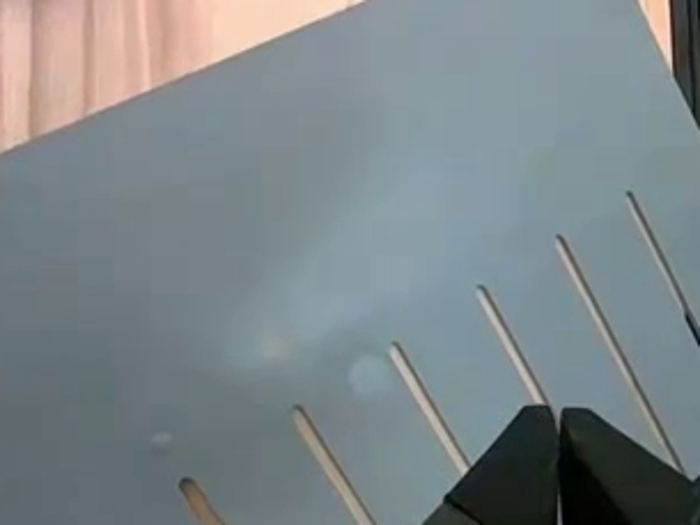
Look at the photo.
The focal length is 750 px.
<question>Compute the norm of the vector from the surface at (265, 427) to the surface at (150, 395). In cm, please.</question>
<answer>3 centimetres</answer>
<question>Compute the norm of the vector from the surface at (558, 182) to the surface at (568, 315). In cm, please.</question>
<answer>4 centimetres</answer>
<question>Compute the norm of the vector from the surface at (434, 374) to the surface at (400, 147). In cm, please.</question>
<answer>7 centimetres</answer>
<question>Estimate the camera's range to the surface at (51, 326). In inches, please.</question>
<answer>7 inches</answer>
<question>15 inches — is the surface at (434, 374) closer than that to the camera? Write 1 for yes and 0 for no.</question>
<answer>1</answer>
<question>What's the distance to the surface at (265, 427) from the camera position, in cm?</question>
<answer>20 centimetres</answer>
